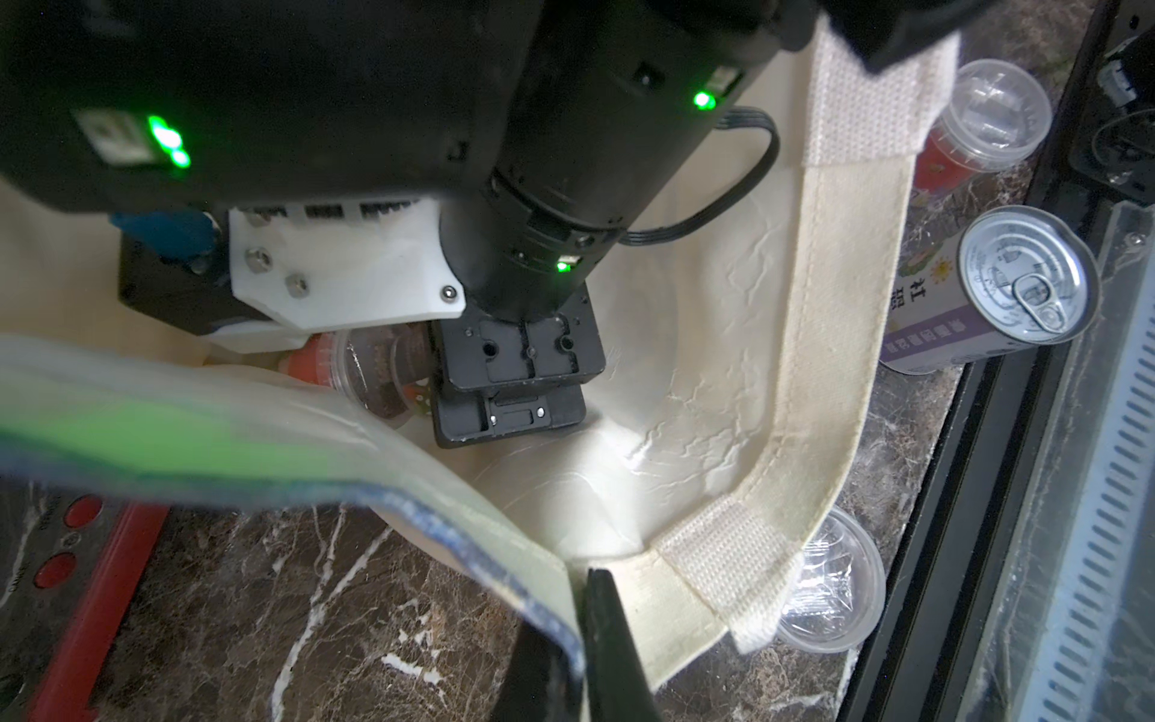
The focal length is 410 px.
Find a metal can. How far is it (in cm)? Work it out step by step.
Location: (996, 292)
Edges: (969, 226), (998, 354)
Apparent size = √((998 − 969)² + (354 − 226)²) = 131 px
Physical size ≈ 6.9 cm
Depth = focal length × physical size / apparent size = 410 × 6.9 / 131 = 21.6 cm
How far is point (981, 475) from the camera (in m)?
0.276
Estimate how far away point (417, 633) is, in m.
0.257
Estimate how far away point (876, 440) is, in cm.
28.1
